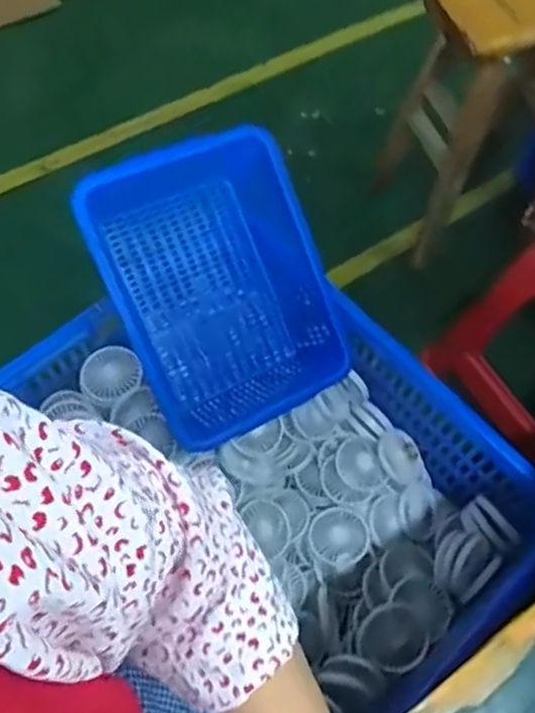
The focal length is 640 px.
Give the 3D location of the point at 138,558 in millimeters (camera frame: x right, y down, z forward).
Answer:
(-56, 89, 282)

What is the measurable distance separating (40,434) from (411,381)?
2.456 ft

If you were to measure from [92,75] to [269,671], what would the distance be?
1.674 metres

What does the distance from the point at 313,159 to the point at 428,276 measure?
0.412 m

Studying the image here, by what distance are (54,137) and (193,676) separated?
162.1cm

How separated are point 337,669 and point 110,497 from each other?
0.693 meters

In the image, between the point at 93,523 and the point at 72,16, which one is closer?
the point at 93,523

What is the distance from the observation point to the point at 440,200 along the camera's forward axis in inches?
48.85

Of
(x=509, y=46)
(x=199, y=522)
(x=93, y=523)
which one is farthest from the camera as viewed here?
(x=509, y=46)

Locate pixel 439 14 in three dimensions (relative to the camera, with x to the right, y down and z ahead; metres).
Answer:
(0.267, -0.527, 0.987)

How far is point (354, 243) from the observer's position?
1416 mm

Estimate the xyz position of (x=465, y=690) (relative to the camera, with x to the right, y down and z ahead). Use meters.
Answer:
(0.129, 0.218, 0.409)

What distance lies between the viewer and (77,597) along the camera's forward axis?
0.668 feet

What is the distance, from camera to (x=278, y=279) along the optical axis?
3.209ft

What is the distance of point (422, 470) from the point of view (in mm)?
986

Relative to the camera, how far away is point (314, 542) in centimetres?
93.3

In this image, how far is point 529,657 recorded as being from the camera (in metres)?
0.428

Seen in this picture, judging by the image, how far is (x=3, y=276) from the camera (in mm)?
1390

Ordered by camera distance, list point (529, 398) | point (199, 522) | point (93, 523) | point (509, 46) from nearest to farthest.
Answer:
point (93, 523) → point (199, 522) → point (509, 46) → point (529, 398)

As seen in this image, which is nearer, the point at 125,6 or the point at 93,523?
the point at 93,523

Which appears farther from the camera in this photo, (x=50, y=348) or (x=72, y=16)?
(x=72, y=16)

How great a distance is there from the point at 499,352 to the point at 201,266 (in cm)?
76.7

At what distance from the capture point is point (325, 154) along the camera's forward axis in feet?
4.956
